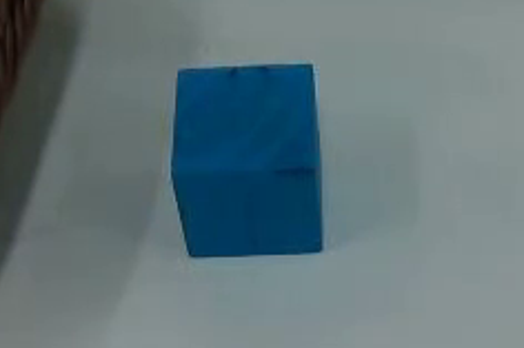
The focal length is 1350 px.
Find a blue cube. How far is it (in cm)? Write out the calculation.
Pixel: (247, 125)
Edges: (243, 67), (249, 253)
Apparent size = sqrt((249 - 243)^2 + (253 - 67)^2) = 186 px
True size: about 6.6 cm
Distance from the camera = focal length * true size / apparent size = 1350 * 6.6 / 186 = 47.9 cm
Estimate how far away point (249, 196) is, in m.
0.459
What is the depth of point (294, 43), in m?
0.555
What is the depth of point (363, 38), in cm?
55.4
